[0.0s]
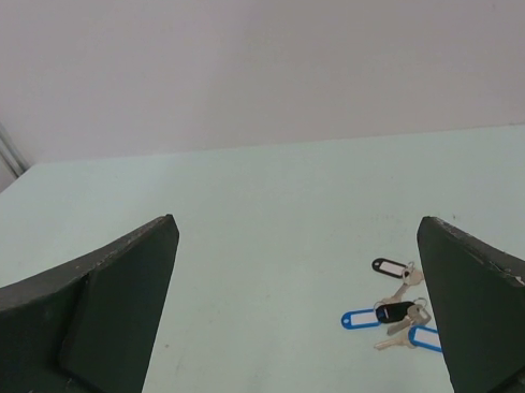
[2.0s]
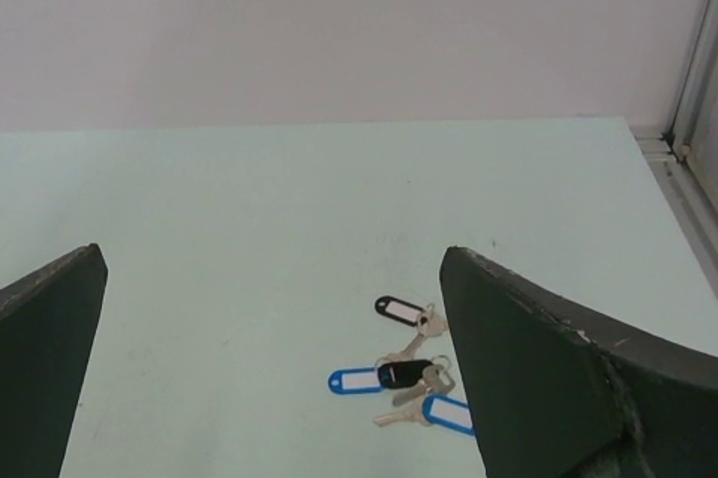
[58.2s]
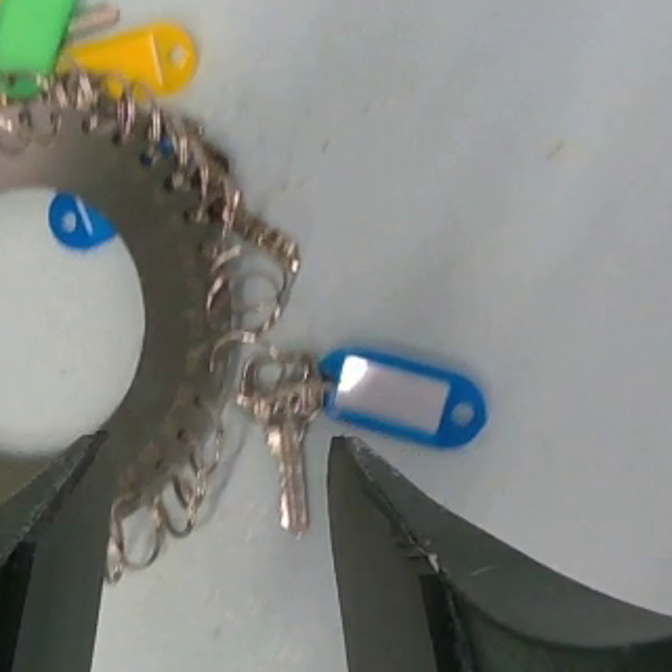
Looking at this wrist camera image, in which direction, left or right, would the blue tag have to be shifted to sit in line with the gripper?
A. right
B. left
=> B. left
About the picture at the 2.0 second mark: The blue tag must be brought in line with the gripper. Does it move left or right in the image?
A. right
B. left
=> B. left
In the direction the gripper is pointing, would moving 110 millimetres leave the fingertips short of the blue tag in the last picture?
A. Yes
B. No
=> B. No
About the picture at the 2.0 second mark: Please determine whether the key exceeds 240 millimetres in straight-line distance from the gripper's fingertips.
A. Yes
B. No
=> A. Yes
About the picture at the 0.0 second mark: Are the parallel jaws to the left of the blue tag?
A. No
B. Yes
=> B. Yes
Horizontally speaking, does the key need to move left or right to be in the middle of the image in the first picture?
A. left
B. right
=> A. left
